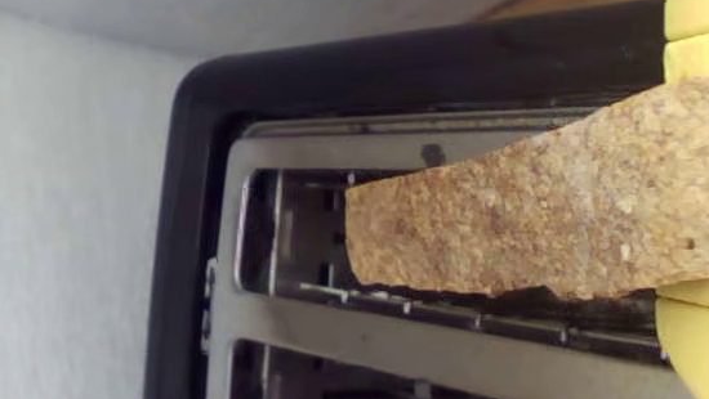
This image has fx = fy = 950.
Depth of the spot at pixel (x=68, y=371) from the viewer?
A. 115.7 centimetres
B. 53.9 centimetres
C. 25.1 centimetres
B.
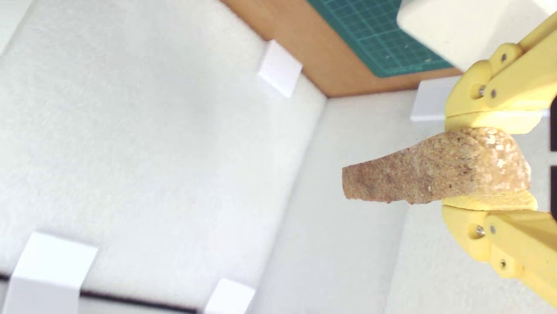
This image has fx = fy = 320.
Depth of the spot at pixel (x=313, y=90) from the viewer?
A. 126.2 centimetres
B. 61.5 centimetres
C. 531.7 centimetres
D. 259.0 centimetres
B.
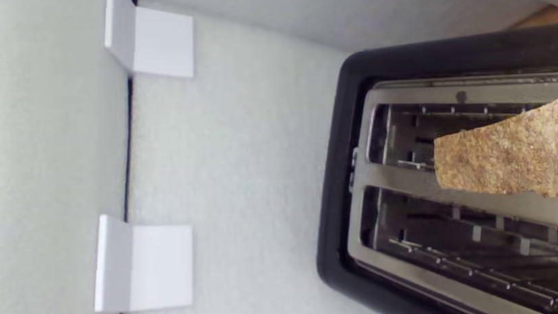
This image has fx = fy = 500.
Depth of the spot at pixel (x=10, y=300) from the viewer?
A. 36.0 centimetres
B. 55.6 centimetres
A.
